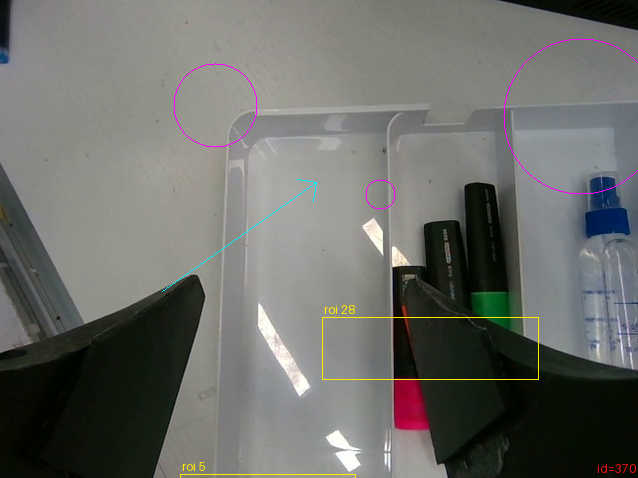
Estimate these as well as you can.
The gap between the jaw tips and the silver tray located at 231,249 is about one hundred thirty-two millimetres.
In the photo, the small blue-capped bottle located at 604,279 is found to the right of the gripper.
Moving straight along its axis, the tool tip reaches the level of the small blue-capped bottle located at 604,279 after fifty-four millimetres.
